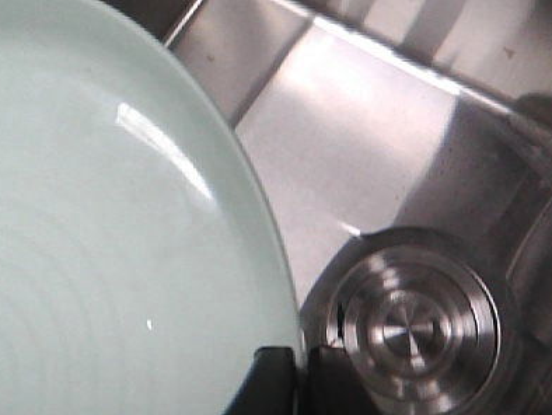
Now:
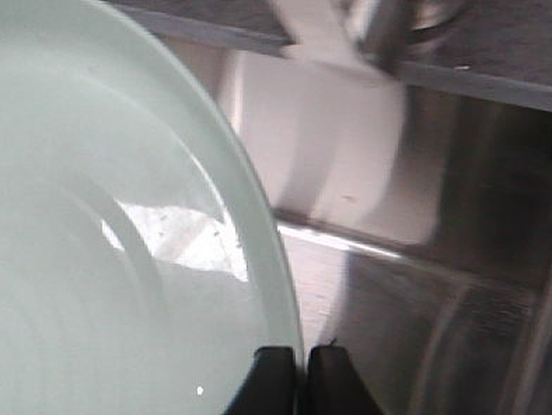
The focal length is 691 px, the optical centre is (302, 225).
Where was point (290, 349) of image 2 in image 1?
on the gripper
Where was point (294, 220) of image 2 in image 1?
[418, 59]
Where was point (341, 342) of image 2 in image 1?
[443, 176]
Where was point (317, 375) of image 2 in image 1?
on the gripper
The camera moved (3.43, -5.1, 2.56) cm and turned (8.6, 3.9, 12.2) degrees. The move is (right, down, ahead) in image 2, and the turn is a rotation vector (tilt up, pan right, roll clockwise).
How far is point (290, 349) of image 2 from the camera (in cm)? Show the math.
Match in image 1: it moves with the camera, so can't triangulate
Depth by eye ≈ 11.4 cm
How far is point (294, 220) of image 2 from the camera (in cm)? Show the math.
Match in image 1: (418, 59)
Lens distortion: small
Without the rotation = (418, 59) rotated by (-8.6, -3.9, -12.2) degrees = (342, 151)
Shift in y = 151 − 220 = -69 px
Pixels from centre = 151 − 225 = -74 px
Depth = (focal length × move down − pixels from centre × move ahead) ÷ shift = (691 × (-5.1) − (-74) × 2.56) ÷ (-69) = (-3524.1 − (-189.44)) ÷ (-69) = -3334.66 ÷ (-69) = 48.3 cm
